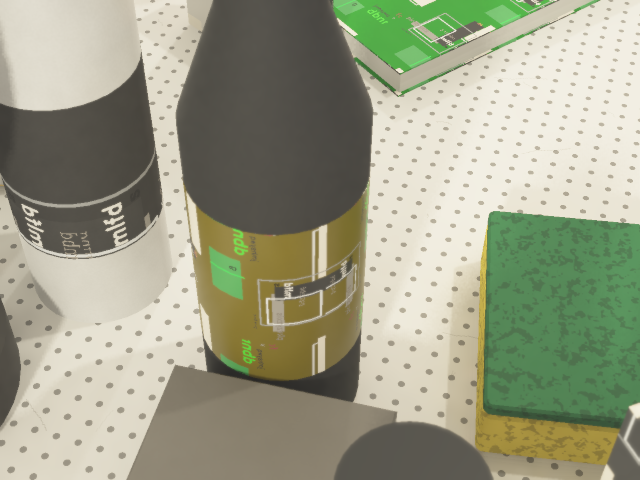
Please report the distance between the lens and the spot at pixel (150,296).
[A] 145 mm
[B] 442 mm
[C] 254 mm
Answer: [B] 442 mm
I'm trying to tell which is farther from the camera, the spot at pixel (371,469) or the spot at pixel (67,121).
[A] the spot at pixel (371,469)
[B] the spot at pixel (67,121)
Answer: [B] the spot at pixel (67,121)
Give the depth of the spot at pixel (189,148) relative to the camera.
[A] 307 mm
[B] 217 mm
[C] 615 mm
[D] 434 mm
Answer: [A] 307 mm
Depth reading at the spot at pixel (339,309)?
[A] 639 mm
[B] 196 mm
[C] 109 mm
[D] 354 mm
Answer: [D] 354 mm
